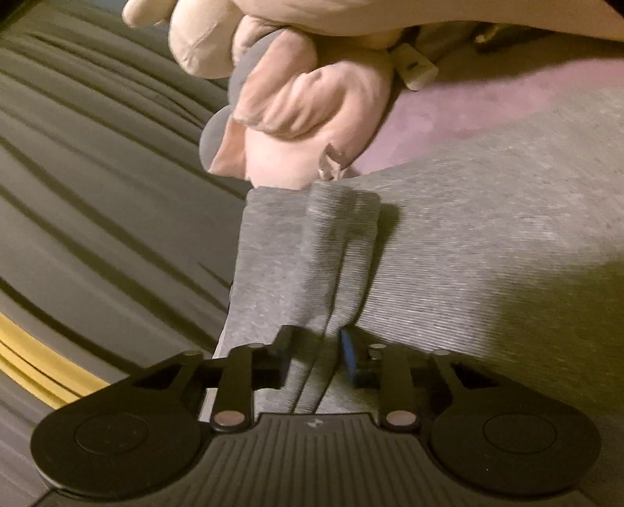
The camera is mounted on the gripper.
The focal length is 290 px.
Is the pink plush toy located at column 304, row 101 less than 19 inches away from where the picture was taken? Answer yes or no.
yes
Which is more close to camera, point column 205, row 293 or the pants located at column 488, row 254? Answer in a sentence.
Between point column 205, row 293 and the pants located at column 488, row 254, the lens is nearest to the pants located at column 488, row 254.
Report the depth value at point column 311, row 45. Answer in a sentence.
Measured from the camera, point column 311, row 45 is 214 millimetres away.
